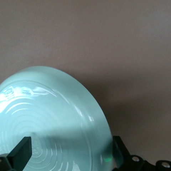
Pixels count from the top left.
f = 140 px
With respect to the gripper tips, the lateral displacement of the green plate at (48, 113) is 23 mm to the left.
